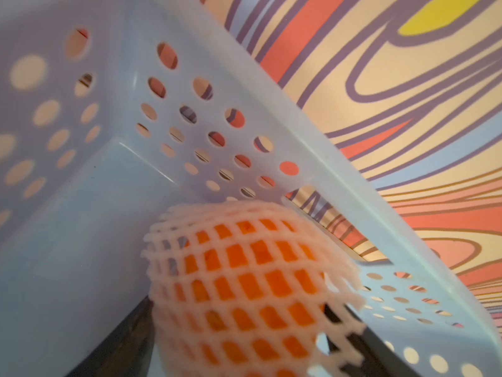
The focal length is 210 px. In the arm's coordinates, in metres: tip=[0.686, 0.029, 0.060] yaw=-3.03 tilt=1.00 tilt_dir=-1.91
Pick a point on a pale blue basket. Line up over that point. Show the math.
Pale blue basket: pixel (264, 130)
Spot straight below the gripper: (240, 304)
Offset right in the image ≈ -0.015 m (as if seen from straight overhead; perspective puts the point's pixel right of the landing spot)
Offset up in the image ≈ 0.058 m
Image right, in the arm's axes = (cos(yaw), sin(yaw)) = (cos(-3.03), sin(-3.03)) = (-0.994, -0.111)
Image up, in the arm's axes = (-sin(yaw), cos(yaw)) = (0.111, -0.994)
Move = offset right · image right + offset up · image up = -0.015 · (-0.994, -0.111) + 0.058 · (0.111, -0.994) = (0.021, -0.056) m
Target = tip + move = (0.686, 0.029) + (0.021, -0.056) = (0.707, -0.027) m
Length of the move = √(0.021² + (-0.056)²) = 0.060 m
Lined up before moving (within 0.02 m)? 0.060 ≥ 0.02, so no
